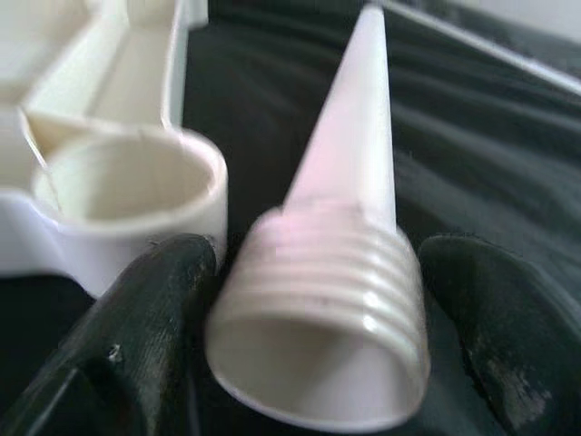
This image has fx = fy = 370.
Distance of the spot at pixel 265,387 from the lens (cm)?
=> 8.6 cm
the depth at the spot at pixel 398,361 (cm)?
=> 7.4 cm
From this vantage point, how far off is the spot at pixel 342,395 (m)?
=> 0.082 m
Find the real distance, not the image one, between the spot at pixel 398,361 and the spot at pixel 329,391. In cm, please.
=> 1.9 cm
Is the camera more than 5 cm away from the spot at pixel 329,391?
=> yep
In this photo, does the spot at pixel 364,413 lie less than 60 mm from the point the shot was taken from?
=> nope
